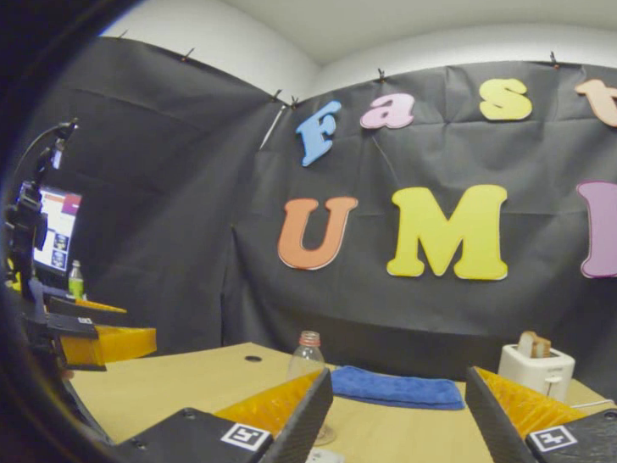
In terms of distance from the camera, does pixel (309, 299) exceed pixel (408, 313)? yep
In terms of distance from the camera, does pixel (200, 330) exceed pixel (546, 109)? yep
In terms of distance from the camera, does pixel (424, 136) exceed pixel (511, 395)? yep
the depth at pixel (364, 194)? 941 millimeters
